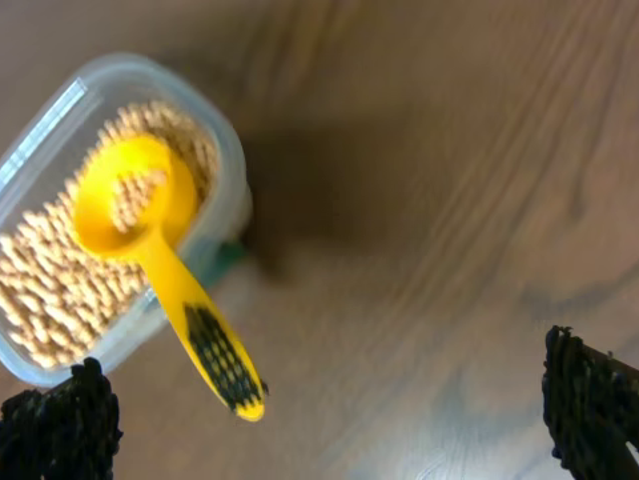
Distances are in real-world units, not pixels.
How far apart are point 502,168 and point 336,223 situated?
98mm

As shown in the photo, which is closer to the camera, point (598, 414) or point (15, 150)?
point (598, 414)

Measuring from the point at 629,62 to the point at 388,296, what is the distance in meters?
0.18

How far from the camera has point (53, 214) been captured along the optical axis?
24.5cm

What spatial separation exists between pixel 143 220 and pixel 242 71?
0.13m

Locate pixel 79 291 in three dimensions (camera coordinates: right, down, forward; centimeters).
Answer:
(-12.8, 2.7, 22.7)

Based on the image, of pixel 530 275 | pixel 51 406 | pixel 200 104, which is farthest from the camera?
pixel 530 275

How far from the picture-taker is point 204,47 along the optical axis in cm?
29.8

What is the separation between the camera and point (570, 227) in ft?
0.74

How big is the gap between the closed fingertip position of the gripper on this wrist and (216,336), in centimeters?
9.0

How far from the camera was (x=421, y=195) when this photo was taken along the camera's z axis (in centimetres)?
24.7

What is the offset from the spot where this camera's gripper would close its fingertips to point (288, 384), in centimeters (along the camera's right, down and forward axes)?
(-1.7, 4.8, 15.3)

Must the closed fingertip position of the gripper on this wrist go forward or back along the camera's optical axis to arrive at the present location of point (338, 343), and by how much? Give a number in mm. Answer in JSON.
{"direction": "forward", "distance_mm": 150}

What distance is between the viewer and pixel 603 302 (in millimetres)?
219

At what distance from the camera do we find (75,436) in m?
0.08

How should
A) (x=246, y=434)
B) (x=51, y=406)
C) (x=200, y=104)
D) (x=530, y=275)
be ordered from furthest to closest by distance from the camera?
(x=246, y=434) → (x=530, y=275) → (x=200, y=104) → (x=51, y=406)

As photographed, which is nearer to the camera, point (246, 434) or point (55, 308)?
point (55, 308)

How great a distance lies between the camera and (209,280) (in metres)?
0.27

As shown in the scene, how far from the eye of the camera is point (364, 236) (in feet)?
0.82

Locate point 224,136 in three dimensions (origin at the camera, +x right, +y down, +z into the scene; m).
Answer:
(-0.045, -0.048, 0.202)

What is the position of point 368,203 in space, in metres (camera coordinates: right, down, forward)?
(0.028, -0.021, 0.254)

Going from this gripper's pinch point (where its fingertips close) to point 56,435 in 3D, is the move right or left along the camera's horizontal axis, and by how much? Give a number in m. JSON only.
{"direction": "left", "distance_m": 0.045}

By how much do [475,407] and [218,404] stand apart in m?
0.14

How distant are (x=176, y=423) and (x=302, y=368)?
0.09 meters

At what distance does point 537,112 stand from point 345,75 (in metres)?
0.11

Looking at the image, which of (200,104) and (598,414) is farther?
(200,104)

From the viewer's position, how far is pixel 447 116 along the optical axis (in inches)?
9.87
